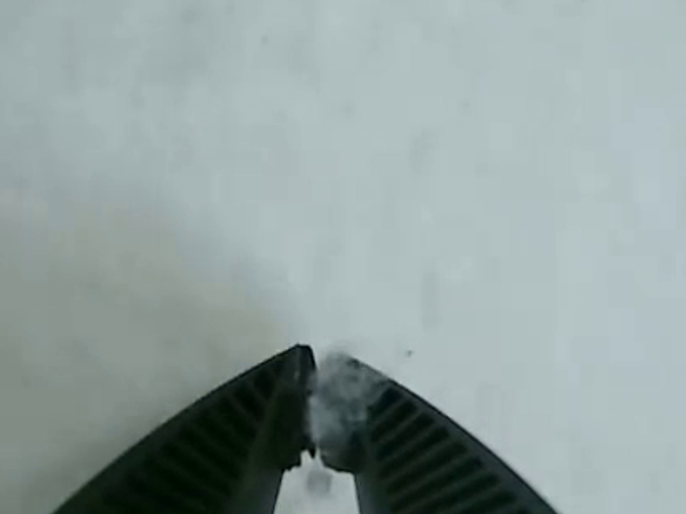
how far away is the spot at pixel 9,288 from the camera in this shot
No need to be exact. Relative to the camera, the spot at pixel 9,288 sits at a depth of 15 cm.
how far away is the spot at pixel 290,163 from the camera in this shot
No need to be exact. Relative to the camera, the spot at pixel 290,163 sits at a depth of 17 cm.
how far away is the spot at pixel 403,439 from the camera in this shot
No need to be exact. Relative to the camera, the spot at pixel 403,439 sits at a depth of 11 cm.
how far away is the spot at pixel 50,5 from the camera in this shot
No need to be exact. Relative to the camera, the spot at pixel 50,5 sits at a depth of 15 cm.
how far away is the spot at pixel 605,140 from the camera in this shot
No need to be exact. Relative to the camera, the spot at pixel 605,140 sits at a depth of 19 cm.
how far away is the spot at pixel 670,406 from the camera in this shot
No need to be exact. Relative to the camera, the spot at pixel 670,406 sits at a depth of 19 cm.
